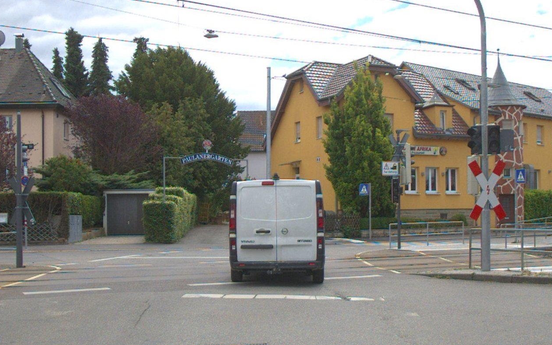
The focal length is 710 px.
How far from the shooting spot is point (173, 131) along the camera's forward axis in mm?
47036

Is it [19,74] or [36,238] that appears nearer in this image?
[36,238]

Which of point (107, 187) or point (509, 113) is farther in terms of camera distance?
point (509, 113)

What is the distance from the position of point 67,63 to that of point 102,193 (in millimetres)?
34558

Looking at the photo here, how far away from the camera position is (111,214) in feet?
128

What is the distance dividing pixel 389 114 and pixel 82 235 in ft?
65.6

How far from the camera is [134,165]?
140 ft

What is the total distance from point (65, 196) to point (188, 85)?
22.3 m

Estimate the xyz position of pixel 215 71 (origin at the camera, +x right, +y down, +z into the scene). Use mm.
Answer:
(-4831, -7766, 56946)

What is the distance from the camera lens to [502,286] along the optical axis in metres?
13.5

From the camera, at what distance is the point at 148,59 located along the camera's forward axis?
54834 mm

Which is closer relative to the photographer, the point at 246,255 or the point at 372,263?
the point at 246,255

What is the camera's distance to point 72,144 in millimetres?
46491

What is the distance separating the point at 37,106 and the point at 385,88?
21.1 meters

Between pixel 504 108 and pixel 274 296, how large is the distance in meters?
40.1

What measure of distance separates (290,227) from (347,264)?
6.50 m

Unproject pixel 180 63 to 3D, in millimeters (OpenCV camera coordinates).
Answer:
(-7404, -8044, 54670)

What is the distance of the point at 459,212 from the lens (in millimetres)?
45861

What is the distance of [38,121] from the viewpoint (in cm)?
4289

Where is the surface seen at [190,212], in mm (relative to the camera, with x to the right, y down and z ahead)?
(-5073, 2251, 41592)

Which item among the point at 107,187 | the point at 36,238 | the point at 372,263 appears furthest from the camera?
the point at 107,187

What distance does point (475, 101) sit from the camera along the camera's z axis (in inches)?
1947

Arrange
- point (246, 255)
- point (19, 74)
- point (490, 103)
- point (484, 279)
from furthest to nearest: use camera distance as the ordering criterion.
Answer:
point (490, 103), point (19, 74), point (484, 279), point (246, 255)
